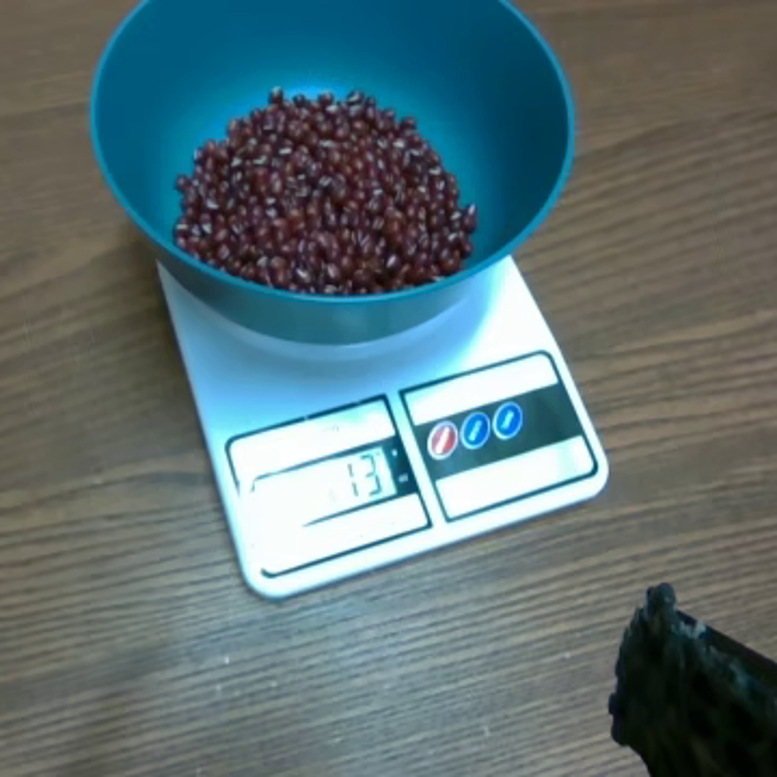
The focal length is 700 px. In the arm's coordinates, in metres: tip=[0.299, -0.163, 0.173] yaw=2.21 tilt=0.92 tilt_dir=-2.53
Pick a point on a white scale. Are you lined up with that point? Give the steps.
White scale: at (406, 465)
Going straight down, the gripper lands at: (275, 700)
Offset right in the image ≈ 0.049 m
Offset up in the image ≈ 0.084 m
Image right, in the arm's axes = (cos(yaw), sin(yaw)) = (cos(2.21), sin(2.21)) = (-0.597, 0.803)
Image up, in the arm's axes = (-sin(yaw), cos(yaw)) = (-0.803, -0.597)
Move = offset right · image right + offset up · image up = 0.049 · (-0.597, 0.803) + 0.084 · (-0.803, -0.597) = (-0.097, -0.011) m
Goal = tip + move = (0.299, -0.163) + (-0.097, -0.011) = (0.202, -0.174) m
Length of the move = √((-0.097)² + (-0.011)²) = 0.098 m
Lined up (within 0.02 m)? 0.098 ≥ 0.02, so no
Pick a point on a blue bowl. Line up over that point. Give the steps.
Blue bowl: at (331, 130)
Going straight down, the gripper lands at: (275, 700)
Offset right in the image ≈ 0.017 m
Offset up in the image ≈ 0.226 m
Image right, in the arm's axes = (cos(yaw), sin(yaw)) = (cos(2.21), sin(2.21)) = (-0.597, 0.803)
Image up, in the arm's axes = (-sin(yaw), cos(yaw)) = (-0.803, -0.597)
Move = offset right · image right + offset up · image up = 0.017 · (-0.597, 0.803) + 0.226 · (-0.803, -0.597) = (-0.192, -0.121) m
Goal = tip + move = (0.299, -0.163) + (-0.192, -0.121) = (0.107, -0.284) m
Length of the move = √((-0.192)² + (-0.121)²) = 0.227 m
Lined up before moving (within 0.02 m)? 0.227 ≥ 0.02, so no
